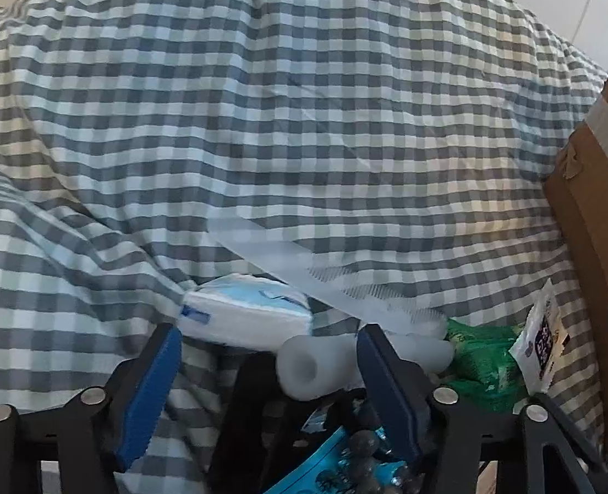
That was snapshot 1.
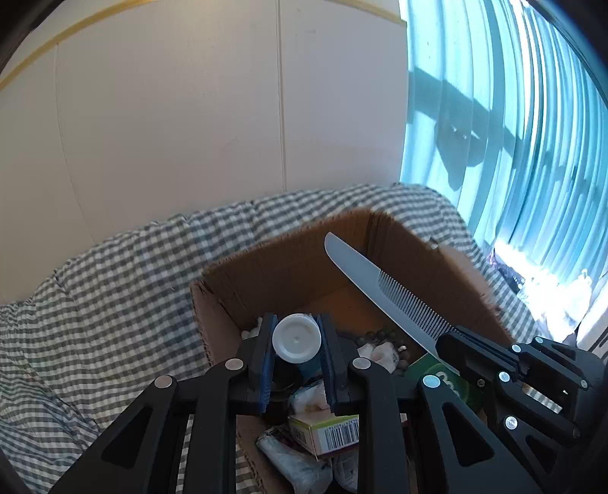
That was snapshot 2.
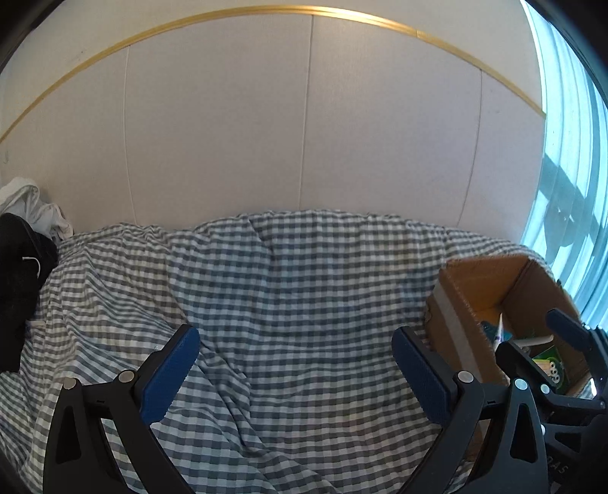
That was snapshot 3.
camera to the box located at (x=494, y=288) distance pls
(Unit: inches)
approx. 12.5 in
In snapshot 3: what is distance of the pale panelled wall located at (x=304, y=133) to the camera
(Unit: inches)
approx. 15.1 in
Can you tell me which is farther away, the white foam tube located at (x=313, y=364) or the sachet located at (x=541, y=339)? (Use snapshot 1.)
the sachet
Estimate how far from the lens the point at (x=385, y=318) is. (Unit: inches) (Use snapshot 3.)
approx. 14.6 in
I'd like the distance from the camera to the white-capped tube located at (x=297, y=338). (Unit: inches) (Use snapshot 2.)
approx. 3.4 in
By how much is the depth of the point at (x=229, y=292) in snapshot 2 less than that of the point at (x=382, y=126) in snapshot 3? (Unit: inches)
4.3 in
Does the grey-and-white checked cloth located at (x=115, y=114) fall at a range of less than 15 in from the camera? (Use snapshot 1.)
yes
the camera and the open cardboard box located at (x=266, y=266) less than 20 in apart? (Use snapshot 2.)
yes
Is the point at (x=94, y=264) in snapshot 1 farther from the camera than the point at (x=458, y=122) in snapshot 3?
no
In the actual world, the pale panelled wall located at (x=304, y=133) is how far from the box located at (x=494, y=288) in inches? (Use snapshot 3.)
approx. 18.2 in
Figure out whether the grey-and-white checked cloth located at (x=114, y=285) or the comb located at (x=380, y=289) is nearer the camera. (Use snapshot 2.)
the comb
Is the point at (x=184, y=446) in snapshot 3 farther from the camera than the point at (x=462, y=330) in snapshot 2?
yes
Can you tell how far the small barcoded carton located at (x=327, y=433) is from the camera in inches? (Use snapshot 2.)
approx. 5.0 in
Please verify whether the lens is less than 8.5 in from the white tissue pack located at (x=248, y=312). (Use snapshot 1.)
yes
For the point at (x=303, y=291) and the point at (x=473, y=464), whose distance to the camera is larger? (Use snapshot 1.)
the point at (x=303, y=291)
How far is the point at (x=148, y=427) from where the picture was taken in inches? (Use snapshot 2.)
approx. 1.7 in
